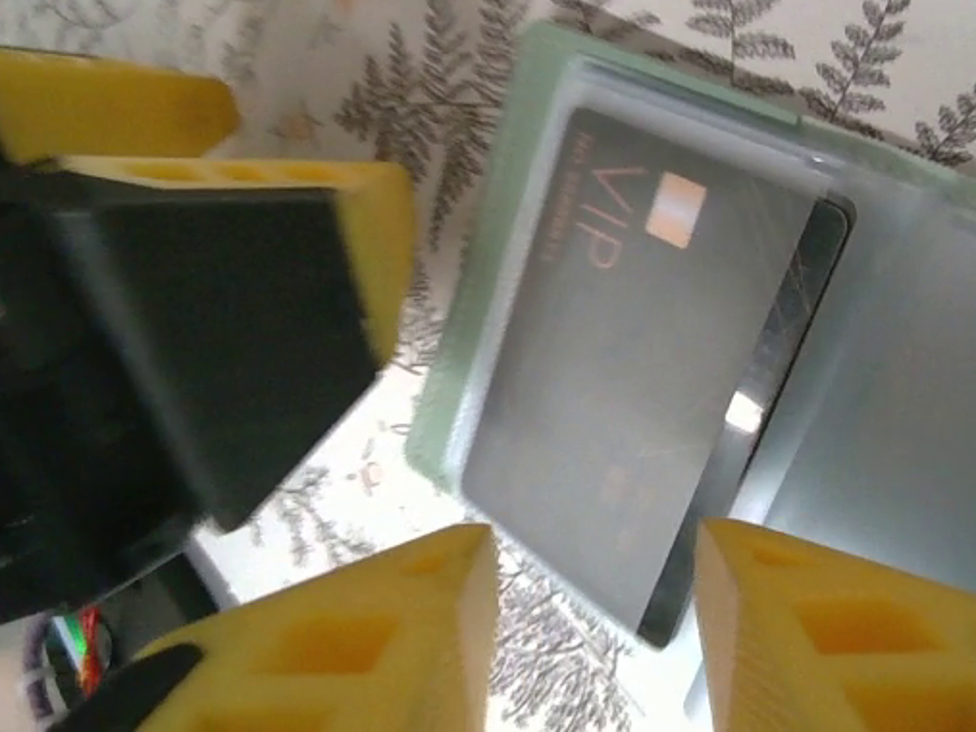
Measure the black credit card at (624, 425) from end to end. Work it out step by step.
Physical size ~ 8.7 cm
Opposite edges: (576, 585), (707, 152)
Size in the image = sqrt((707 - 576)**2 + (585 - 152)**2) = 452 px
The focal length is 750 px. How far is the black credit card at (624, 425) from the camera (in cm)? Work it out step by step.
Depth = focal length * physical size / size in the image = 750 * 8.7 / 452 = 14.4 cm
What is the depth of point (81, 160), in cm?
11.0
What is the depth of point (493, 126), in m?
0.17
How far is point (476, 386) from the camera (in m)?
0.17
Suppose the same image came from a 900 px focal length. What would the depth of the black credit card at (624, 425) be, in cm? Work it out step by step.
Depth = focal length * physical size / size in the image = 900 * 8.7 / 452 = 17.3 cm
